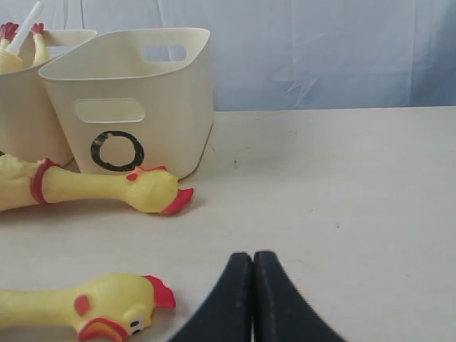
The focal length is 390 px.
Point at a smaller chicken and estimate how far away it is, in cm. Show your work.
Location: (113, 307)
Edge pixels: (87, 283), (87, 340)
Size in pixels = 340 - 283 = 57 px
Physical size: about 4.2 cm
Distance = focal length * physical size / size in pixels = 390 * 4.2 / 57 = 28.7 cm
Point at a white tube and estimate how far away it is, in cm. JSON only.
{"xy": [13, 48], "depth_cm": 59.4}
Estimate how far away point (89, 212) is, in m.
0.464
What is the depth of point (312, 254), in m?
0.384
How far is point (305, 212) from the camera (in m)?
0.440
